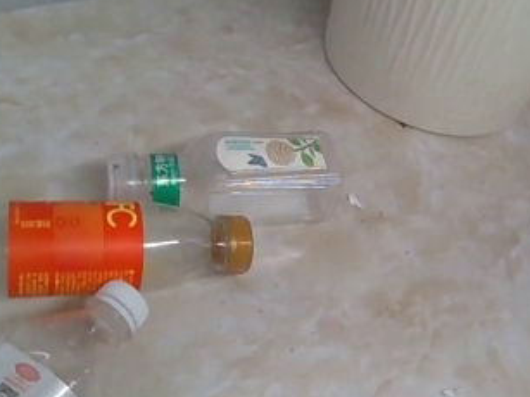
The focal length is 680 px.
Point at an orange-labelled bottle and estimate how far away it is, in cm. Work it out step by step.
Position in the image: (80, 251)
Endpoints: (120, 202), (120, 278)
Apparent span = 278 − 202 = 76 px
True span ≈ 4.6 cm
Depth = focal length × true span ÷ apparent span = 680 × 4.6 ÷ 76 = 41.2 cm
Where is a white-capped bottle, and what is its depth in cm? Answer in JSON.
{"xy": [38, 384], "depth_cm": 33.0}
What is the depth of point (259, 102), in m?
0.605
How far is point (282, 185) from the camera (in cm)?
48.2
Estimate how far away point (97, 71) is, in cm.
57.9
